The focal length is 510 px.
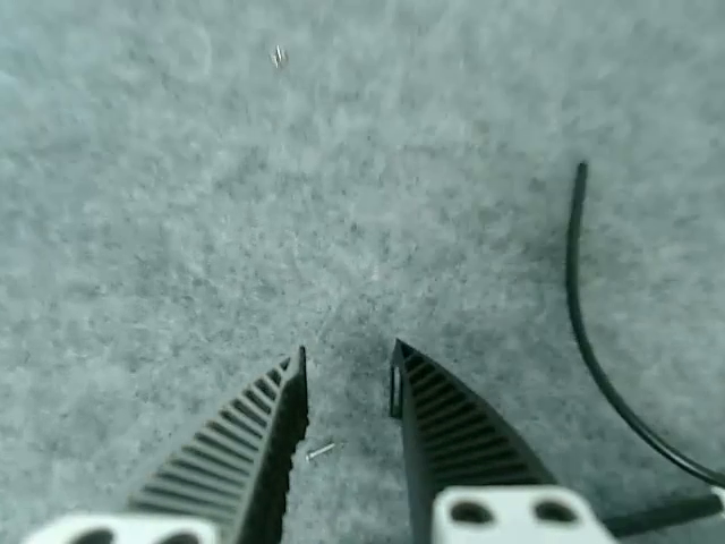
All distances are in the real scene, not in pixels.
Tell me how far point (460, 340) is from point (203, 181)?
10.0 centimetres

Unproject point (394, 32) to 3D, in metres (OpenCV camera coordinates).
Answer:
(0.013, -0.089, 0.189)

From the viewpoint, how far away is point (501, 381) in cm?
16.3

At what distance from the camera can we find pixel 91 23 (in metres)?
0.183

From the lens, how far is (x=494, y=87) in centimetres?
18.6

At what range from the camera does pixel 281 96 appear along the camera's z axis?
0.592 ft

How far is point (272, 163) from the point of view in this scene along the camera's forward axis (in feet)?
0.572

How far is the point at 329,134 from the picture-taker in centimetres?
17.8

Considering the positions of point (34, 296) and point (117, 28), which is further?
point (117, 28)

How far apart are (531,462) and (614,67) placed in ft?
0.536

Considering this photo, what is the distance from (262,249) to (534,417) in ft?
0.334

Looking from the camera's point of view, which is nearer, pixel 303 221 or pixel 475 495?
pixel 475 495

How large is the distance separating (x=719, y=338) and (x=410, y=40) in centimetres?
14.8

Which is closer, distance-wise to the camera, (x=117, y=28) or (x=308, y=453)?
(x=308, y=453)

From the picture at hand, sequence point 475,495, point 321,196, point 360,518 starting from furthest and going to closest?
point 321,196 → point 360,518 → point 475,495

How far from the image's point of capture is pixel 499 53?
0.189 m

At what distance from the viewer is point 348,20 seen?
189 mm

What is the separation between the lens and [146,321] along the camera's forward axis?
16.1cm

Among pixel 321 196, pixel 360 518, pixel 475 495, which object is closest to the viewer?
pixel 475 495

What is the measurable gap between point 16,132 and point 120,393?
0.096 metres

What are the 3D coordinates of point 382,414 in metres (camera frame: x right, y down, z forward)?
(0.007, 0.044, 0.159)

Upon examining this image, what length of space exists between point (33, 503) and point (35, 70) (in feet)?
0.463

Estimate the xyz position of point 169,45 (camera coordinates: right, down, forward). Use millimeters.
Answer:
(-68, -81, 182)
